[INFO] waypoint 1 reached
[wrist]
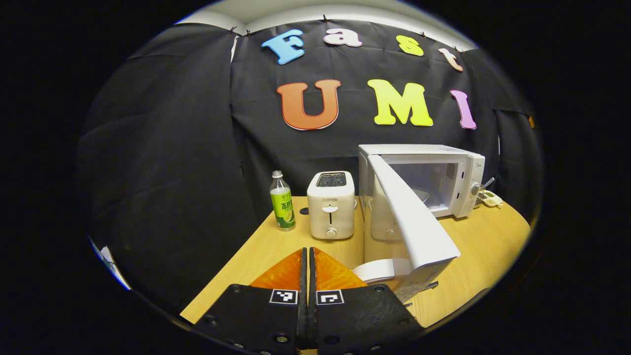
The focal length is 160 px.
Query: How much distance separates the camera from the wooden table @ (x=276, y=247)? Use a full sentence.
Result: The depth of the wooden table @ (x=276, y=247) is 38.9 cm.
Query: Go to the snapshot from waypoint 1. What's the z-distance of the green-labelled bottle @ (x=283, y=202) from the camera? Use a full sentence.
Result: The distance between the lens and the green-labelled bottle @ (x=283, y=202) is 43.8 cm.
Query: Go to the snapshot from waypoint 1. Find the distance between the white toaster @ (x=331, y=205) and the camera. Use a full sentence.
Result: Looking through the camera, the white toaster @ (x=331, y=205) is about 37.1 cm away.
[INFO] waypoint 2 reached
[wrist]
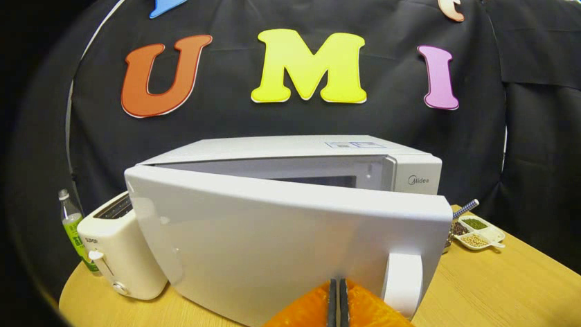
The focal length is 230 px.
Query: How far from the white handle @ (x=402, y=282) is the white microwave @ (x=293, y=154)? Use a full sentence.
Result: The segment joining the white microwave @ (x=293, y=154) and the white handle @ (x=402, y=282) has a length of 19.7 cm.
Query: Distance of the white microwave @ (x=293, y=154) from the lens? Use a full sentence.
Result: In camera coordinates, the white microwave @ (x=293, y=154) has a depth of 26.3 cm.
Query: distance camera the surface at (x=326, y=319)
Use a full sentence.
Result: The range from the camera to the surface at (x=326, y=319) is 8.2 cm.
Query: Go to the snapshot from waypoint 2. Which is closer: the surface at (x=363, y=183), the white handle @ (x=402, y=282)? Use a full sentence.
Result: Looking at the surface at (x=363, y=183) and the white handle @ (x=402, y=282), the camera sits closer to the white handle @ (x=402, y=282).
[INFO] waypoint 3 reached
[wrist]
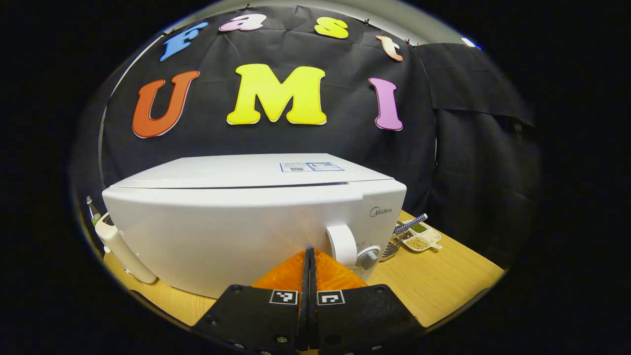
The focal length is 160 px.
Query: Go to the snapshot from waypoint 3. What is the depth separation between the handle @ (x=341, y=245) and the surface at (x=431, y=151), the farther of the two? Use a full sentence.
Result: The front-to-back separation from the handle @ (x=341, y=245) back to the surface at (x=431, y=151) is 57.5 cm.
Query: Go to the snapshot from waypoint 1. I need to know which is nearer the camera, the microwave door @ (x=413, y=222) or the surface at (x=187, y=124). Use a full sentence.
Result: In the depth comparison of the microwave door @ (x=413, y=222) and the surface at (x=187, y=124), the closer one is the microwave door @ (x=413, y=222).
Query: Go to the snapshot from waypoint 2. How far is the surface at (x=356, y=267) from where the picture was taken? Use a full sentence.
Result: The range from the camera to the surface at (x=356, y=267) is 12.6 cm.
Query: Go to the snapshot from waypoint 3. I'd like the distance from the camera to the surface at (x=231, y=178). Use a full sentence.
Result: The distance between the lens and the surface at (x=231, y=178) is 15.0 cm.
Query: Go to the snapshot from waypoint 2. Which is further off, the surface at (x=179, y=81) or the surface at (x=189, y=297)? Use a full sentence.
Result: Between the surface at (x=179, y=81) and the surface at (x=189, y=297), the one lying at greater depth is the surface at (x=179, y=81).
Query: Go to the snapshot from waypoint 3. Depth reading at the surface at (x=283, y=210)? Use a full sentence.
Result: Measured from the camera, the surface at (x=283, y=210) is 12.1 cm away.
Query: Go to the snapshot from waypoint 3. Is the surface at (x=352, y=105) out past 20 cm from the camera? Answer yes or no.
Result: yes
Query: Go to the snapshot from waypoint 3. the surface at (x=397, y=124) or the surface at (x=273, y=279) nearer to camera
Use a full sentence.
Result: Comparing the surface at (x=397, y=124) and the surface at (x=273, y=279), the smaller distance from the camera belongs to the surface at (x=273, y=279).
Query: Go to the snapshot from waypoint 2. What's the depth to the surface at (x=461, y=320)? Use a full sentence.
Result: Along the camera's viewing axis, the surface at (x=461, y=320) is 16.5 cm out.
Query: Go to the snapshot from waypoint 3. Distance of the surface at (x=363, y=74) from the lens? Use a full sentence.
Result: The image puts the surface at (x=363, y=74) at a depth of 53.6 cm.
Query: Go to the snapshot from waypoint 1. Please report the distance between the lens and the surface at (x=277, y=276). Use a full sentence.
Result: Measured from the camera, the surface at (x=277, y=276) is 8.5 cm away.
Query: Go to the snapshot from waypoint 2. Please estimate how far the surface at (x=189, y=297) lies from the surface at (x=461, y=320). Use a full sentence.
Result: The distance separating the surface at (x=189, y=297) and the surface at (x=461, y=320) is roughly 39.6 cm.
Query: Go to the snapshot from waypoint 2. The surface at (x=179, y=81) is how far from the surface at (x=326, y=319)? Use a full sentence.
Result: The actual distance between the surface at (x=326, y=319) and the surface at (x=179, y=81) is close to 69.8 cm.
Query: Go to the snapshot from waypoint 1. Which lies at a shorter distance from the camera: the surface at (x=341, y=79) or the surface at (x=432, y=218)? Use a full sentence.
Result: When the surface at (x=341, y=79) and the surface at (x=432, y=218) are compared by distance to the camera, the closer is the surface at (x=432, y=218).
